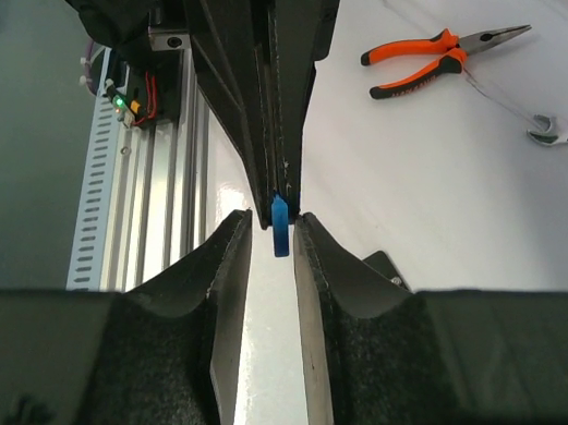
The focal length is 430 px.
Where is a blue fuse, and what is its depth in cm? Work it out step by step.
Location: (279, 211)
Edges: (280, 195), (280, 256)
Span in the image = 256 − 195 = 61 px
Actual span ≈ 2.2 cm
Distance = focal length × actual span / span in the image = 430 × 2.2 / 61 = 15.5 cm
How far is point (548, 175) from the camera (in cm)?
36.3
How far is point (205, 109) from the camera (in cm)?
49.9
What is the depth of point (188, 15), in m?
0.157
